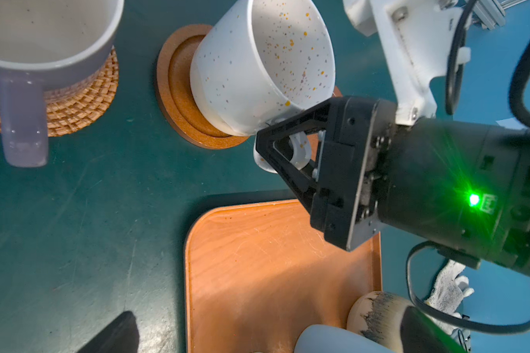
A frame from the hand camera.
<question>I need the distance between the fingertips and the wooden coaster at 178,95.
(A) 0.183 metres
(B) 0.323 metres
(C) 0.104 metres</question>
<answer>(A) 0.183 metres</answer>
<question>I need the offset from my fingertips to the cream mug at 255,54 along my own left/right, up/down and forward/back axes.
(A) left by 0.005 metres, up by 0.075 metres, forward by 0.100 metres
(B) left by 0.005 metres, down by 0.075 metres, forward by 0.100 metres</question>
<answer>(A) left by 0.005 metres, up by 0.075 metres, forward by 0.100 metres</answer>
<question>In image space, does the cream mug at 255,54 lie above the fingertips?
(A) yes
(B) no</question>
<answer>(A) yes</answer>
